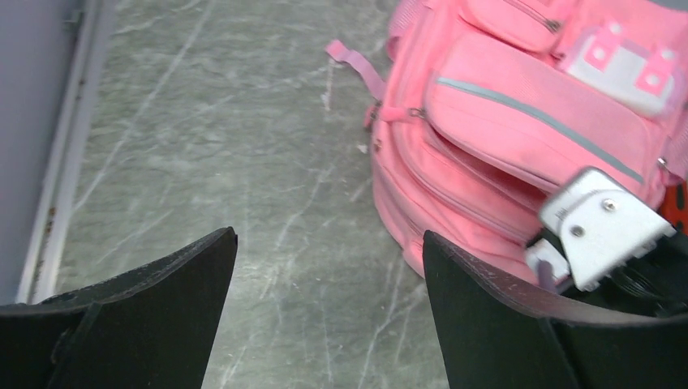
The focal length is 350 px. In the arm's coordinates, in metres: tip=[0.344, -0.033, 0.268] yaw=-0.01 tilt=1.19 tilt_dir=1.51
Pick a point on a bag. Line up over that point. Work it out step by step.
Bag: at (534, 91)
Spot straight below the gripper: (309, 279)
Error right in the picture ≈ 0.207 m
Error up in the picture ≈ 0.174 m
Picture right, in the arm's axes = (cos(yaw), sin(yaw)) = (cos(-0.01), sin(-0.01)) = (1.000, -0.010)
Picture up, in the arm's axes = (-sin(yaw), cos(yaw)) = (0.010, 1.000)
Move = error right * picture right + error up * picture up = 0.207 * (1.000, -0.010) + 0.174 * (0.010, 1.000) = (0.209, 0.172) m
Goal = tip + move = (0.344, -0.033) + (0.209, 0.172) = (0.553, 0.139) m
Distance to move = sqrt(0.209^2 + 0.172^2) = 0.271 m
Lined up before the move (within 0.02 m)? 0.271 >= 0.02, so no
